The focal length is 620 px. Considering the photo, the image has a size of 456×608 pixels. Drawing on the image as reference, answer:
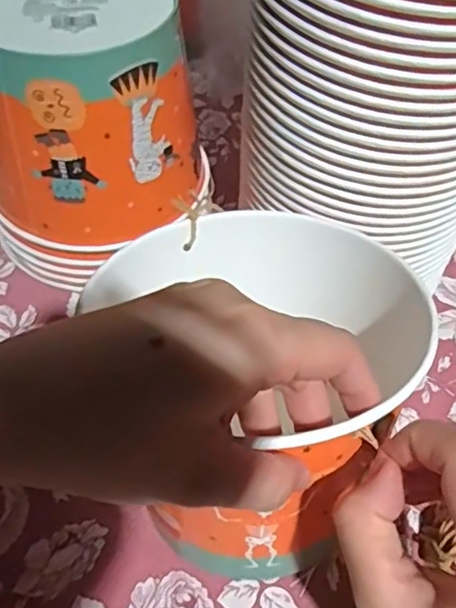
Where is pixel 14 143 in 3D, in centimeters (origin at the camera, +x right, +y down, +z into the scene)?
(-12.7, -9.6, 38.8)

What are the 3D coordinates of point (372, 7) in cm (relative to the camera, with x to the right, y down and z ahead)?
(6.5, -13.3, 27.7)

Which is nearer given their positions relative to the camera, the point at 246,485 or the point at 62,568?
the point at 246,485

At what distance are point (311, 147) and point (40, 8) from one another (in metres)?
0.185

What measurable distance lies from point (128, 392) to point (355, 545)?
10.1cm

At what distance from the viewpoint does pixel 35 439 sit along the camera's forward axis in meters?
0.191

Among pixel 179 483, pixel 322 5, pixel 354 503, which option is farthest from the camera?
pixel 322 5

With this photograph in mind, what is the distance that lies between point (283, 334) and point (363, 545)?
8.4cm

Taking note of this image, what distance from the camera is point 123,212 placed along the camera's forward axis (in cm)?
42.5

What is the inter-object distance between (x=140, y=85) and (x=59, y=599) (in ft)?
0.969

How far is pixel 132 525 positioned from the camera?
0.375 metres

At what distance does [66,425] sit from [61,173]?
0.240m

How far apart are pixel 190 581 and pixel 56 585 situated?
0.075m

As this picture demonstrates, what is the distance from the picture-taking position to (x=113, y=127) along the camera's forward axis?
37.9cm

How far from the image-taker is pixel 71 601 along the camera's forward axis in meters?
0.351

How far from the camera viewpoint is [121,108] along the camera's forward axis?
37.3 cm

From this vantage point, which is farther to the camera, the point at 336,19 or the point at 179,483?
the point at 336,19

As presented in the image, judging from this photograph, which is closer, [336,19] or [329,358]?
[329,358]

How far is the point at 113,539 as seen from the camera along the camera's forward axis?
0.371 meters

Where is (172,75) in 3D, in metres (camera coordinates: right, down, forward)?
(-0.033, -0.142, 0.393)

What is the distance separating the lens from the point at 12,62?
13.82 inches

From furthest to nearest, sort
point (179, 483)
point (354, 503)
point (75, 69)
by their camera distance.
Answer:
point (75, 69) → point (354, 503) → point (179, 483)

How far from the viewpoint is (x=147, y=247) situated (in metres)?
0.344
